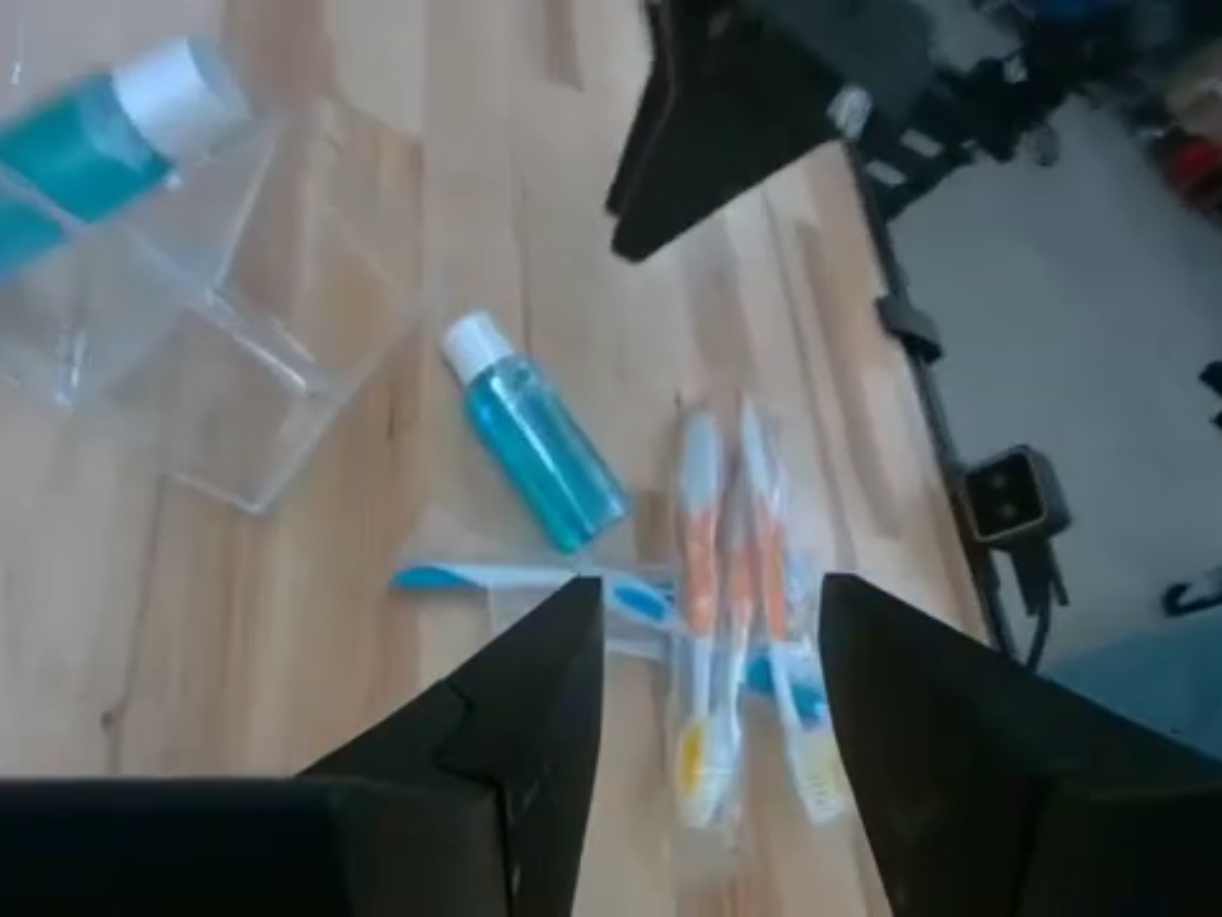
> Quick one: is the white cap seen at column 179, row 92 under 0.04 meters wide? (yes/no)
yes
